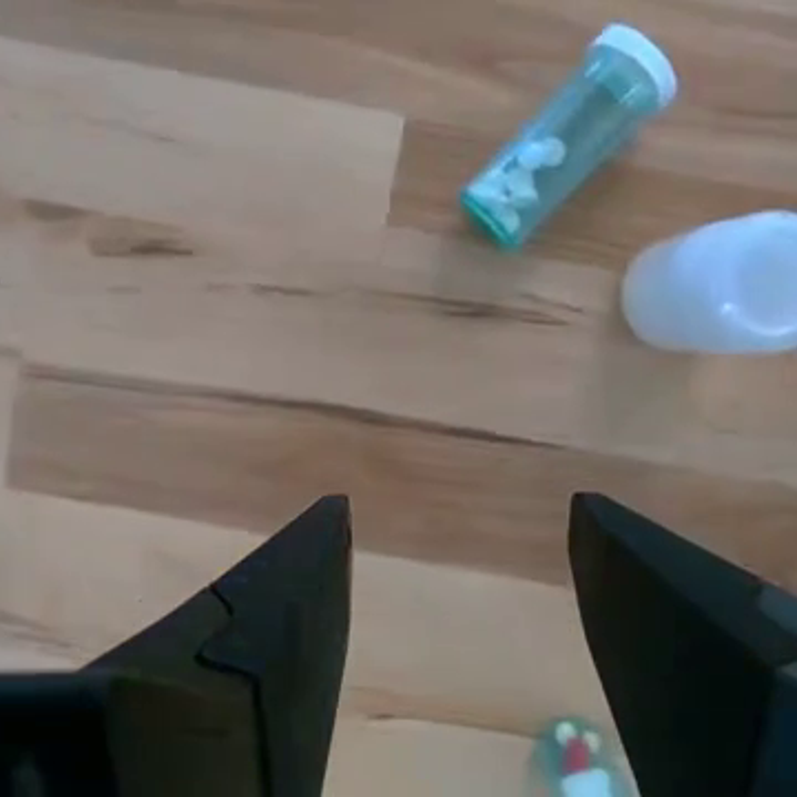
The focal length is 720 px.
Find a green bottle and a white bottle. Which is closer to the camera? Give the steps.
Green bottle: at (570, 136), depth ≈ 20.1 cm
White bottle: at (733, 282), depth ≈ 15.9 cm
Comparison: 15.9 < 20.1
Answer: white bottle
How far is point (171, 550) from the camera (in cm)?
22.4
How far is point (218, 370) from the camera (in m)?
0.22
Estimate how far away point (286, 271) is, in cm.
21.7
